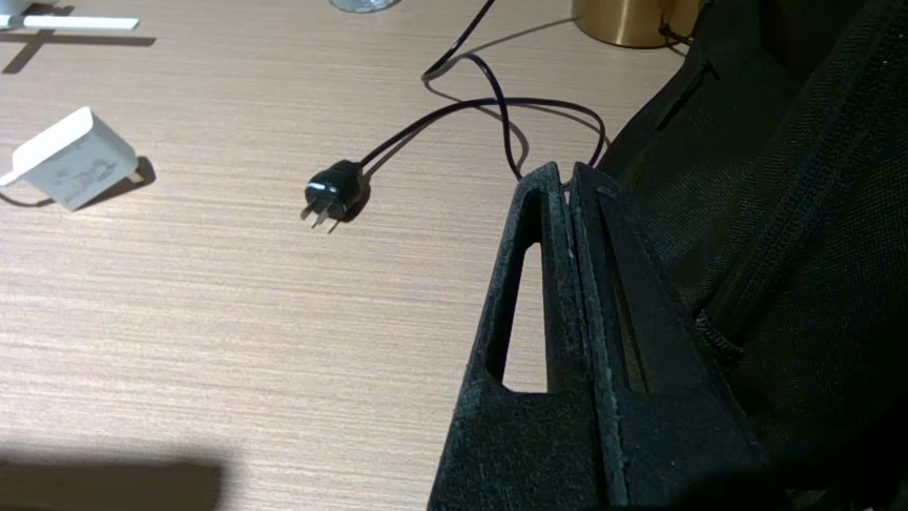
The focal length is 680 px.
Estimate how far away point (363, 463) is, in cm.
32.4
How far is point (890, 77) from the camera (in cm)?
13.7
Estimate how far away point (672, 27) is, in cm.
57.5
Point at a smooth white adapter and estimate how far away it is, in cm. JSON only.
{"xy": [74, 160], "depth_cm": 41.9}
